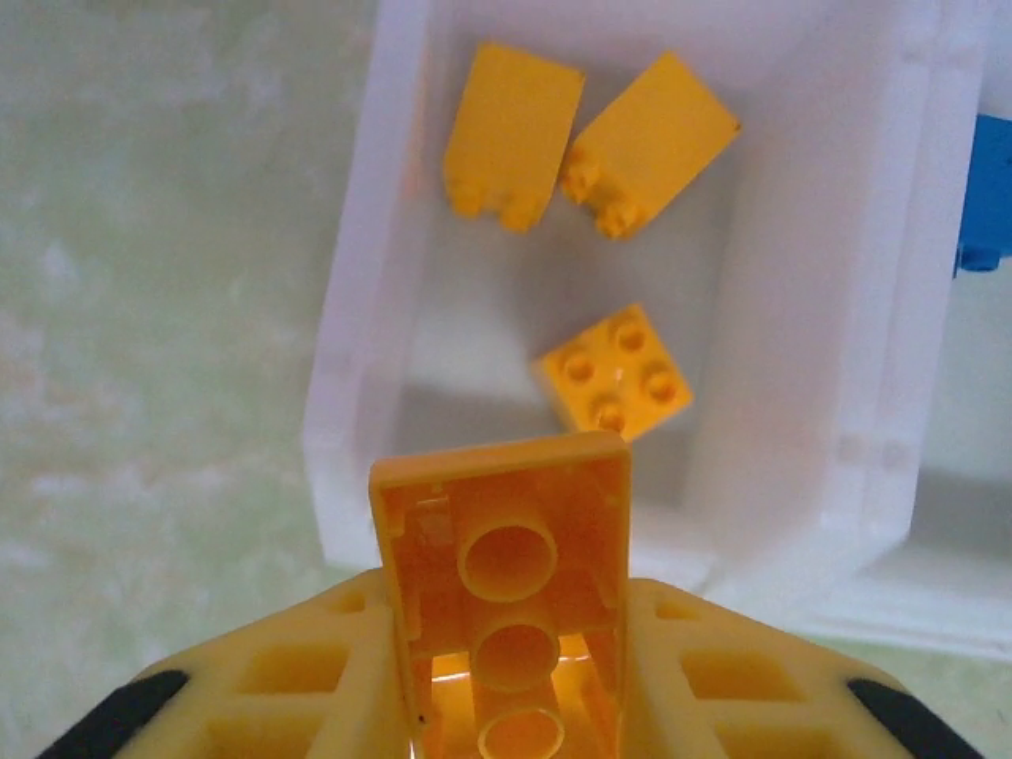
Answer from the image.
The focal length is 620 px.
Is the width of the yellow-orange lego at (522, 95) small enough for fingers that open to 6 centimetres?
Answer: Yep.
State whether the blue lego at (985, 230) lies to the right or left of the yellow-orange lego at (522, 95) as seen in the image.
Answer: right
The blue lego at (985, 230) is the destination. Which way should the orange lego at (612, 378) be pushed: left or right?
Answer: right
